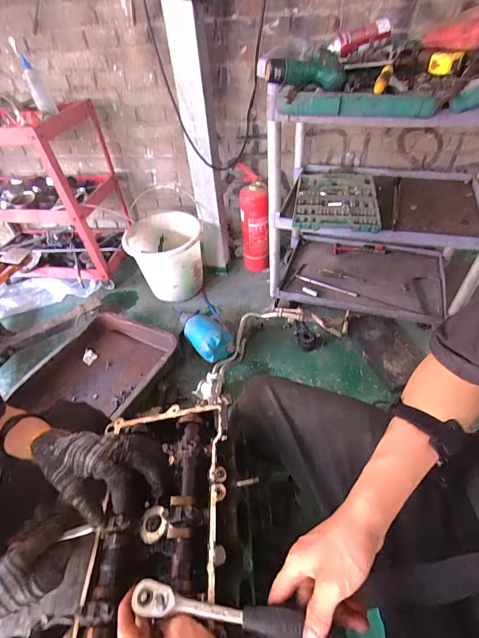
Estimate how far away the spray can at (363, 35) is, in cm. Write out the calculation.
Edges: (329, 51), (390, 22)
Actual size ≈ 20.1 cm
Size in the image = √((390 - 329)² + (51 - 22)²) = 68 px
Focal length ≈ 330 px
Distance from the camera = focal length · actual size / size in the image = 330 · 20.1 / 68 = 97.5 cm
